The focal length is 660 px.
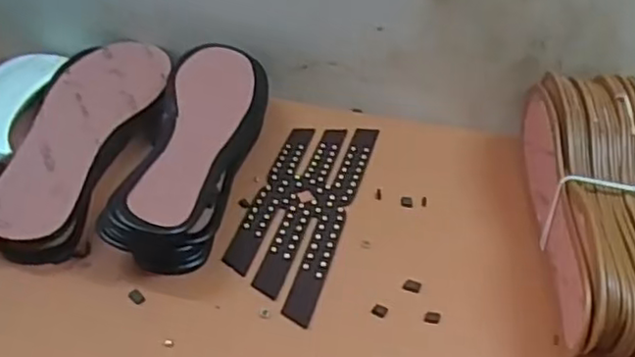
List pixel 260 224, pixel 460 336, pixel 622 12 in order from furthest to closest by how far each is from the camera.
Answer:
pixel 622 12, pixel 260 224, pixel 460 336

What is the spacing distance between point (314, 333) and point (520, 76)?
1.003 feet

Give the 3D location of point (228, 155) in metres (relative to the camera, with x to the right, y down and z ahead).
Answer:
(-0.062, -0.016, 0.465)

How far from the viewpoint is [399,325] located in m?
0.417

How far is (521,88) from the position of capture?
0.578m

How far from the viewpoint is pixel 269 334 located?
398mm

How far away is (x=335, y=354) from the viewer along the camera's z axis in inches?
15.51

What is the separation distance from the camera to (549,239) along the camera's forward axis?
1.545 ft

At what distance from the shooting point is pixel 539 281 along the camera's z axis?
18.05 inches

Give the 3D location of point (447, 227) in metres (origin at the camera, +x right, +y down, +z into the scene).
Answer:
(0.097, 0.036, 0.495)

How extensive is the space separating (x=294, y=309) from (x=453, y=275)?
117 mm

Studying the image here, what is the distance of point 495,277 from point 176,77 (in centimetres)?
27.4

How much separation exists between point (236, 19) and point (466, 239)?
267 millimetres

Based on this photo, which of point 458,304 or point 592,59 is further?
point 592,59

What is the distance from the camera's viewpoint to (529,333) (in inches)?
16.71

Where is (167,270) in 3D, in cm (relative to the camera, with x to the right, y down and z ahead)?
(-9.7, 5.9, 42.7)

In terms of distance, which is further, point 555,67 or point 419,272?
point 555,67

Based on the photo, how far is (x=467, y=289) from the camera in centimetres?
44.9

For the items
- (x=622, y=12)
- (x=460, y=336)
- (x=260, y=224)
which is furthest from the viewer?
(x=622, y=12)

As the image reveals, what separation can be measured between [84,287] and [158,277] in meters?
0.045

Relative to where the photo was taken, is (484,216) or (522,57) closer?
(484,216)

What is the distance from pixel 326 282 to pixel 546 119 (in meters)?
0.216

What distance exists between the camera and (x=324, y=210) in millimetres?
482
